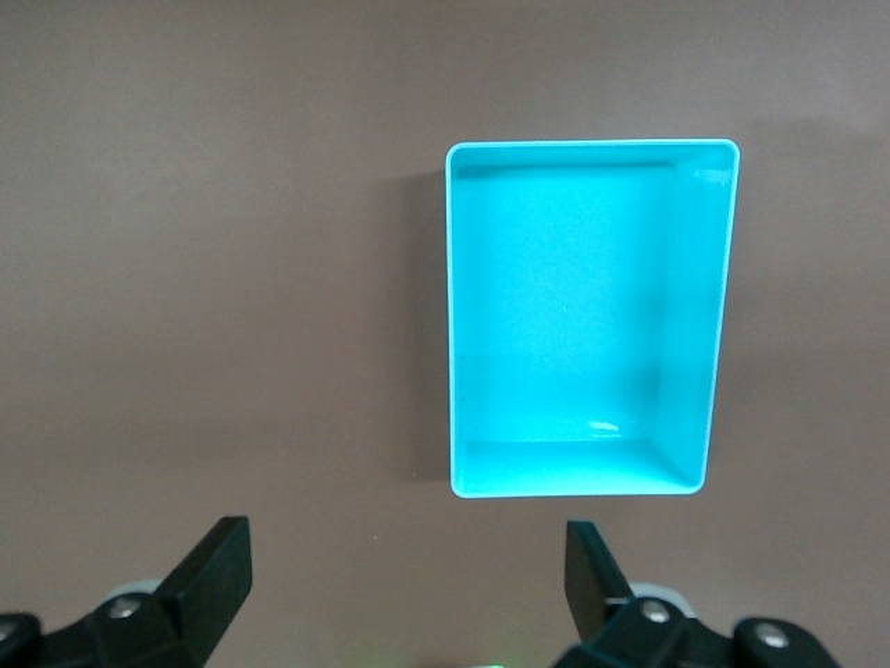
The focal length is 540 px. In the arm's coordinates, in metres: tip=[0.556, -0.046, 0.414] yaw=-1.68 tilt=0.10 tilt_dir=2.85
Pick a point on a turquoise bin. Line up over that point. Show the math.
Turquoise bin: pixel (588, 247)
Going straight down, the gripper lands at: (440, 309)
Offset right in the image ≈ 0.152 m
Offset up in the image ≈ 0.064 m
Image right, in the arm's axes = (cos(yaw), sin(yaw)) = (cos(-1.68), sin(-1.68)) = (-0.109, -0.994)
Image up, in the arm's axes = (-sin(yaw), cos(yaw)) = (0.994, -0.109)
Move = offset right × image right + offset up × image up = 0.152 × (-0.109, -0.994) + 0.064 × (0.994, -0.109) = (0.047, -0.158) m
Target = tip + move = (0.556, -0.046) + (0.047, -0.158) = (0.603, -0.204) m
Distance to move = √(0.047² + (-0.158)²) = 0.165 m
Lined up before the move (within 0.02 m)? 0.165 ≥ 0.02, so no
